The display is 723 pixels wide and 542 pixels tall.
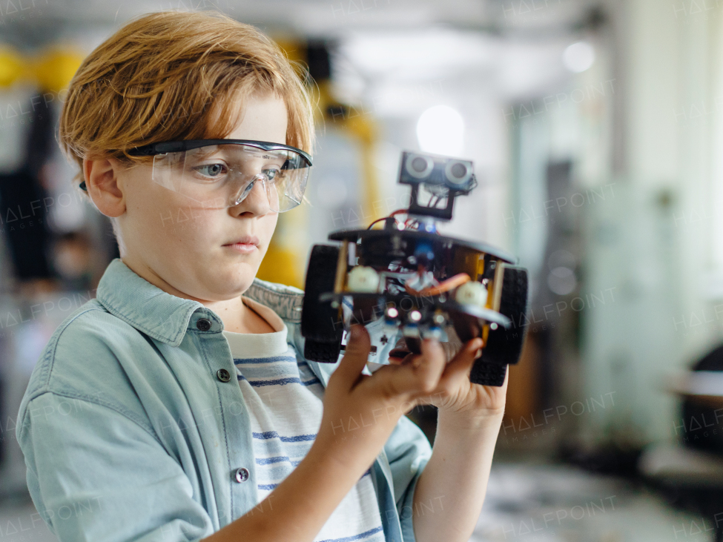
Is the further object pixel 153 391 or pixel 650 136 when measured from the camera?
pixel 650 136

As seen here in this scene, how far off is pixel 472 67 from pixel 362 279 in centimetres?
459

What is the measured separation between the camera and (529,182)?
5.00 meters

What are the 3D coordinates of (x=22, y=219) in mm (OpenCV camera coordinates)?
(-1706, -258, 3204)

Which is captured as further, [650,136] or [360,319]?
[650,136]

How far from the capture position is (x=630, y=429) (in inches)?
154

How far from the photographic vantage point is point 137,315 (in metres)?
0.65

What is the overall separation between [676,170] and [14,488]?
4.13 m

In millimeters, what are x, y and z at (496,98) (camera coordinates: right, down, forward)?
(1018, -1307, 5014)

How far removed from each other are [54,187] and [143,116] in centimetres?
310

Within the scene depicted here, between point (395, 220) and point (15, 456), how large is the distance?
3.08 meters

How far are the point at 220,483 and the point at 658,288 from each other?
12.4 feet

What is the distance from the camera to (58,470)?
1.76 feet

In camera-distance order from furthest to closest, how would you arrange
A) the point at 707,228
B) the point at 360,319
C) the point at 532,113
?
the point at 532,113
the point at 707,228
the point at 360,319

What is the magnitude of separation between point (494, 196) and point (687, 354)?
1808mm

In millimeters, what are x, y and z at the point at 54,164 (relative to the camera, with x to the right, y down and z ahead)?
(-1659, -577, 3449)

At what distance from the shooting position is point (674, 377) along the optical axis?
305cm

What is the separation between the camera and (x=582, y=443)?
4003 mm

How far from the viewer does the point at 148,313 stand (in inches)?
25.7

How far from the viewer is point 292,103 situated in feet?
2.41

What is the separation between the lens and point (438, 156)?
1.99 ft

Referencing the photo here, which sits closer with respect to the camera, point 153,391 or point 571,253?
point 153,391

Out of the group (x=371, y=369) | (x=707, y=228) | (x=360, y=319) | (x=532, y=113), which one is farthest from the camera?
(x=532, y=113)
